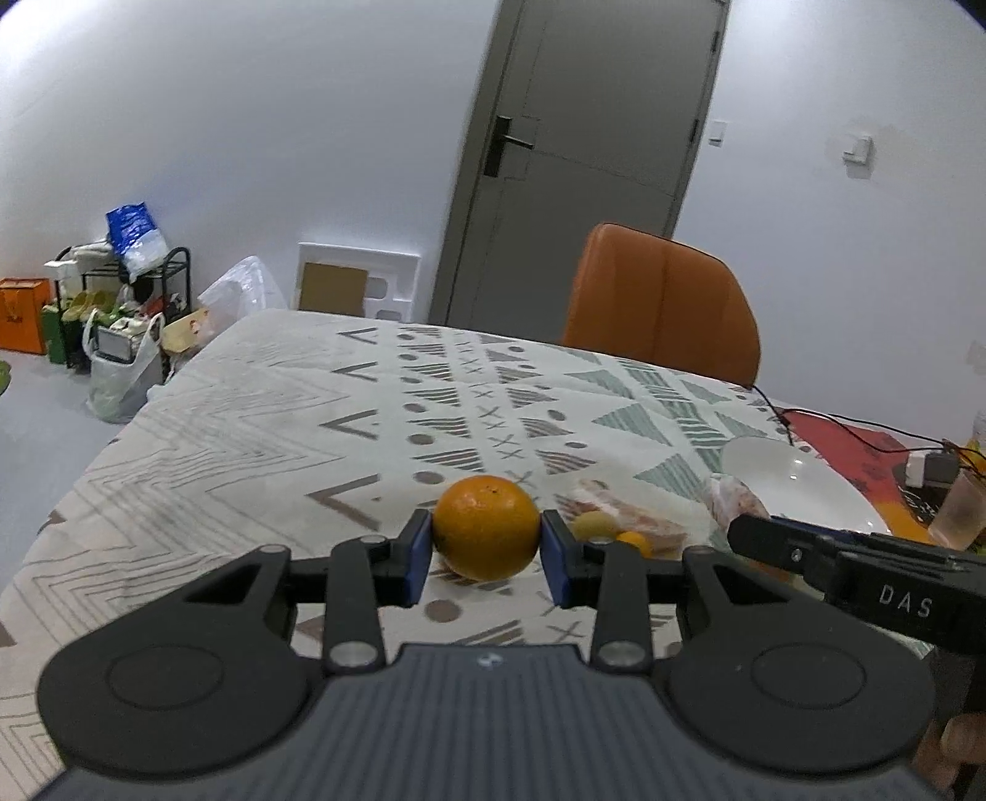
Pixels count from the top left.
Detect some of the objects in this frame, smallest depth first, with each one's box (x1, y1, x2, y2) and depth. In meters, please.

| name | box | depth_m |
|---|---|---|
| small orange fruit | [616, 531, 653, 558] | 0.263 |
| brown round fruit | [568, 510, 623, 542] | 0.271 |
| white bowl | [722, 437, 890, 534] | 0.373 |
| brown leather chair | [562, 224, 760, 387] | 0.802 |
| white plastic bag | [83, 310, 163, 423] | 1.202 |
| blue plastic bag | [106, 203, 169, 283] | 1.230 |
| white plastic bag | [198, 256, 287, 337] | 1.377 |
| gray door | [448, 0, 725, 341] | 1.388 |
| brown cardboard box | [161, 308, 209, 354] | 1.390 |
| black metal rack | [54, 247, 192, 368] | 1.421 |

